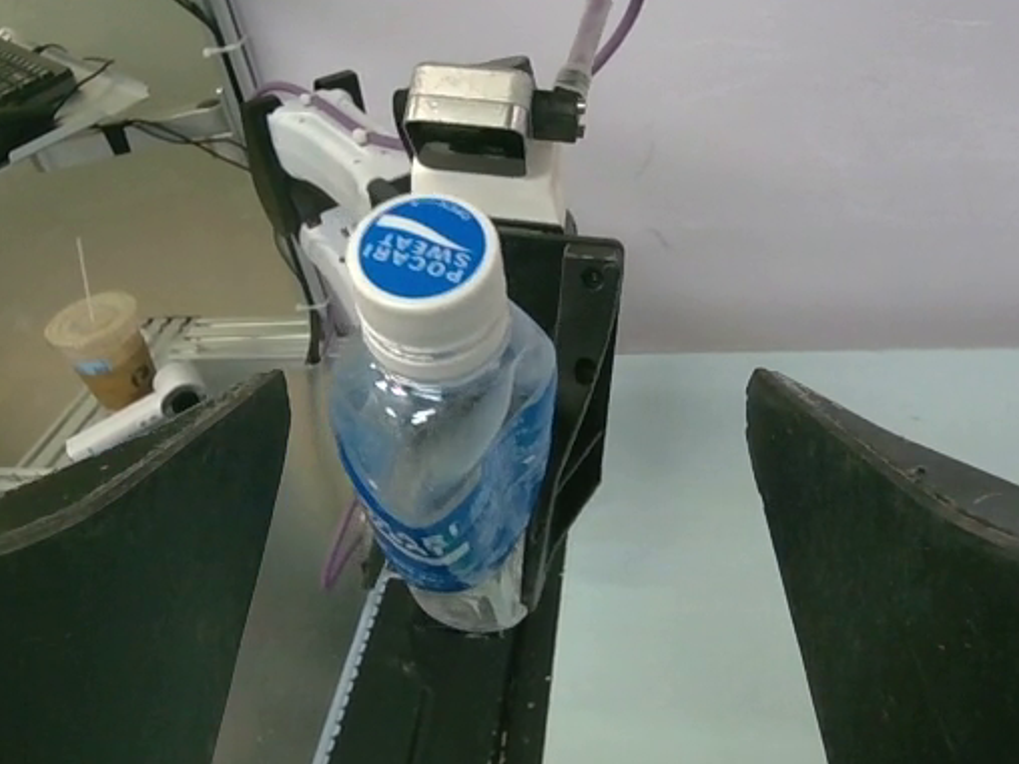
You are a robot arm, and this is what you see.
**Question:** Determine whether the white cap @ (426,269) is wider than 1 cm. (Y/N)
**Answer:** Y

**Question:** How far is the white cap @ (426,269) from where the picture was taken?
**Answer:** I'd estimate 6.0 in.

